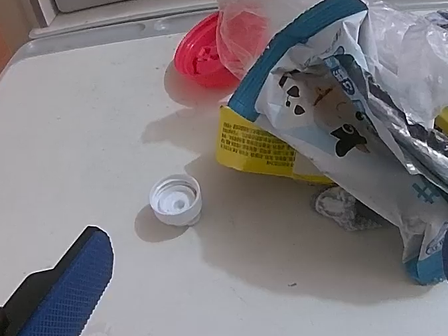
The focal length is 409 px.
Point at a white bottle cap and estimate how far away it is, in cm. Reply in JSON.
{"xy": [176, 200], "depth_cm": 23.1}
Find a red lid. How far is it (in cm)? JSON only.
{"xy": [199, 62], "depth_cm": 33.4}
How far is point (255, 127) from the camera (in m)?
0.221
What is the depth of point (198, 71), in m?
0.326
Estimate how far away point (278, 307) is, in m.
0.191
